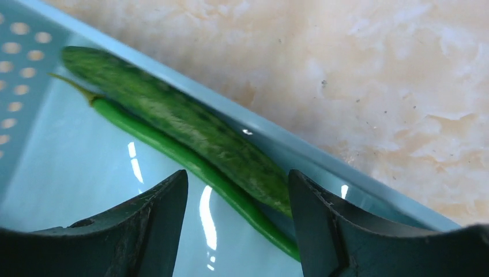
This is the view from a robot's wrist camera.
Please determine the vector pointing from the gripper's fingertips to the slim green pod, with components in millimetres along the camera axes (x right, y down, z forward). Answer: (-50, -15, 27)
With x right, y down, z forward as the camera axes, give the position of the cucumber relative to the gripper's fingertips in millimetres. Answer: (-42, -33, 11)
